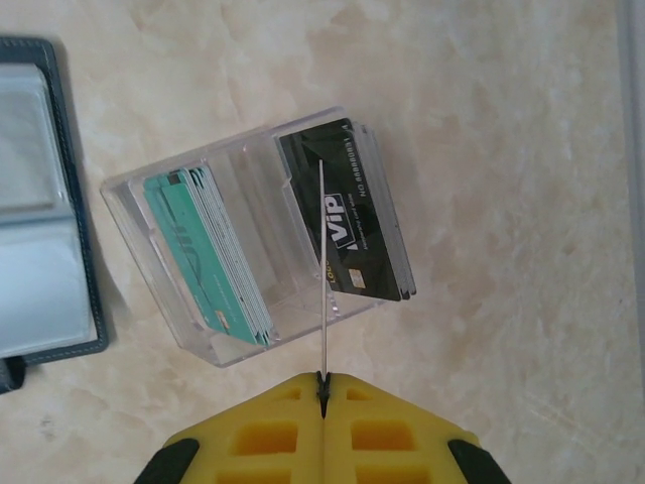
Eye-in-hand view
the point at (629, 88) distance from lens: 34 cm.
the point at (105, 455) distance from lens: 23 cm.
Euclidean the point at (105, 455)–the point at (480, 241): 29 cm.
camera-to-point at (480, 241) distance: 31 cm.
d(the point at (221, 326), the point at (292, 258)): 6 cm.
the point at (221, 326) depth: 22 cm.
